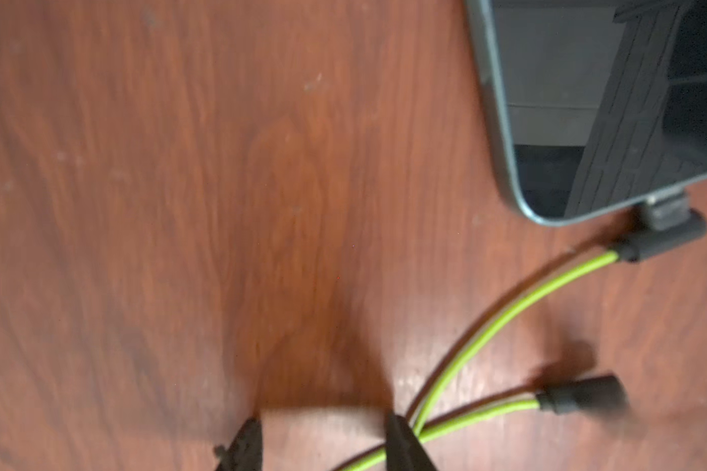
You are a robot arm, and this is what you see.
Query: Would a move to the left bring the gripper in line with the phone?
Result: no
Query: I need to know whether the small rigid angled plug at (597,395) is less than 6.1 inches from the hand's fingertips.
Result: yes
Query: In its own camera frame, must the tool tip rise or drop to point straight at the phone?
Result: up
Query: how far ahead of the gripper tips is the phone along its axis
(in inches) Roughly is fine.
Result: 1 inch
